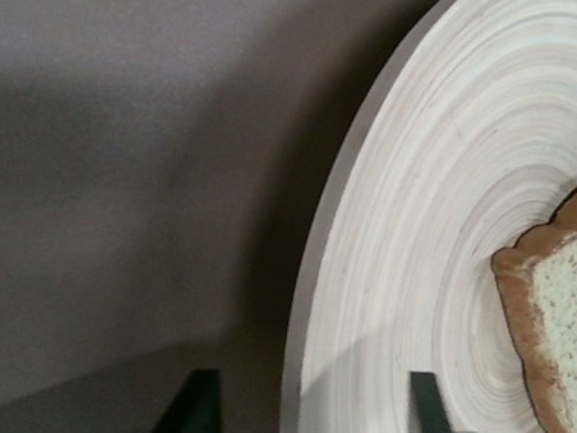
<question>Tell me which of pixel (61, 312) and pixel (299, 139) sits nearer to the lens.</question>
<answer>pixel (61, 312)</answer>
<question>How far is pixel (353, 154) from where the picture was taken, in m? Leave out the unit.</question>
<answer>0.157</answer>
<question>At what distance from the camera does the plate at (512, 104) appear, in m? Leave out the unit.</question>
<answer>0.225</answer>
